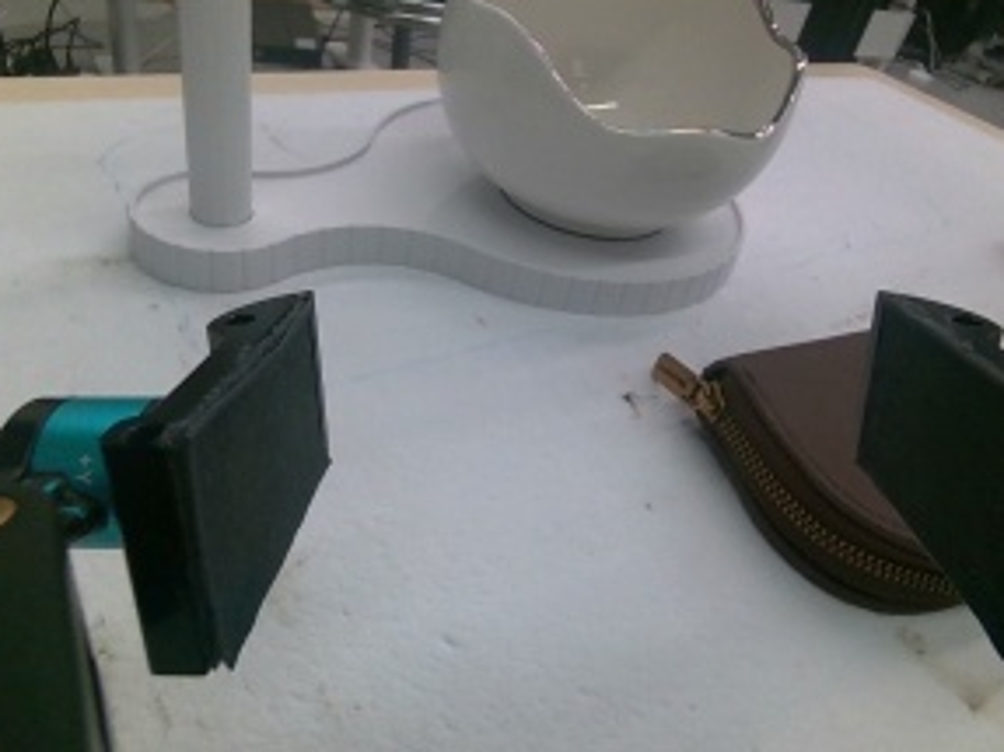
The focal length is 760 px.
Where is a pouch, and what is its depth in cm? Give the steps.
Position in the image: (774, 400)
Edge pixels: (760, 352), (846, 599)
Size in the image = sqrt((846 - 760)^2 + (599 - 352)^2) = 262 px
Physical size: about 7.3 cm
Depth = focal length * physical size / size in the image = 760 * 7.3 / 262 = 21.2 cm
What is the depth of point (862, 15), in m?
1.370
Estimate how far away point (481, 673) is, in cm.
16.2
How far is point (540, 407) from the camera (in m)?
0.233
